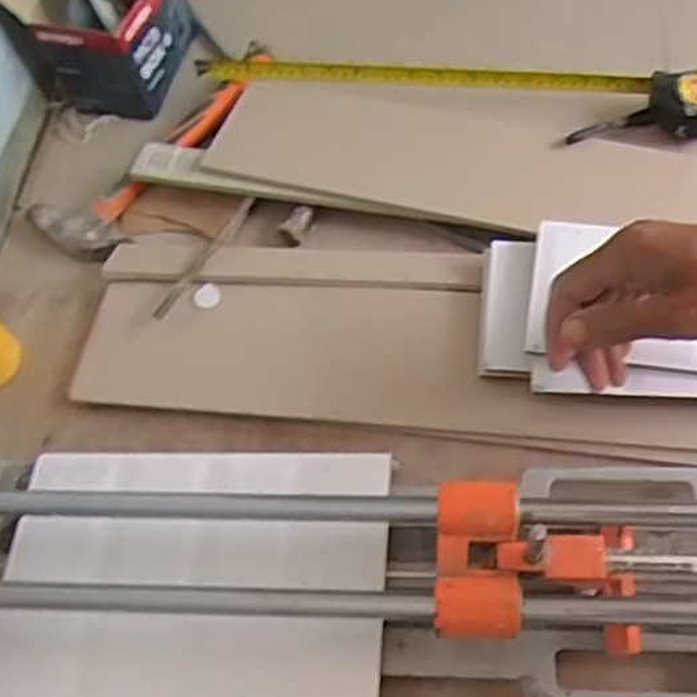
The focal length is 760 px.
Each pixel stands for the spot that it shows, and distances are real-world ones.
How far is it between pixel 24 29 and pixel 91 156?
11.9cm

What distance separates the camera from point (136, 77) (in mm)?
735

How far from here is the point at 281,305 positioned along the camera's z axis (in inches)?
23.62

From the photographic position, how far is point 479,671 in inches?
17.95

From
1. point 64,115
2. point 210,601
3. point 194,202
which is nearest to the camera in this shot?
point 210,601

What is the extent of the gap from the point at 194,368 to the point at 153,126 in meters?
0.298

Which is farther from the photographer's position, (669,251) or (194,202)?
(194,202)

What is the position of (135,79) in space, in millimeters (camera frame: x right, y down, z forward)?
(-194, -248, 738)

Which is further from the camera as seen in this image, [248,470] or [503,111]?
[503,111]

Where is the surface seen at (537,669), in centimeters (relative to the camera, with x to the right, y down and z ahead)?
(11.5, 19.4, 44.7)

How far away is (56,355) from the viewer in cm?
64.3

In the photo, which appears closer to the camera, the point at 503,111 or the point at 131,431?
the point at 131,431

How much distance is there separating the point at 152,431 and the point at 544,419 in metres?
0.295

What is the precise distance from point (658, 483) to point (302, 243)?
34.1cm

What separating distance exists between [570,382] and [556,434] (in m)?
0.051

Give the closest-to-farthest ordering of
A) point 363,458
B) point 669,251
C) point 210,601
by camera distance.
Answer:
point 669,251, point 210,601, point 363,458

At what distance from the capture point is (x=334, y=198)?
643 millimetres

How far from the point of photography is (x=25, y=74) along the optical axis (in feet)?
2.463

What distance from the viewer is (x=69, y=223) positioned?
27.49 inches

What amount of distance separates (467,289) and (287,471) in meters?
0.195

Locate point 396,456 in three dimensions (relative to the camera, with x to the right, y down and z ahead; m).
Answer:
(0.036, 0.079, 0.554)

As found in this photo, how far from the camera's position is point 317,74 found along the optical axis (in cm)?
71.1

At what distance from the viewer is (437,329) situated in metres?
0.566
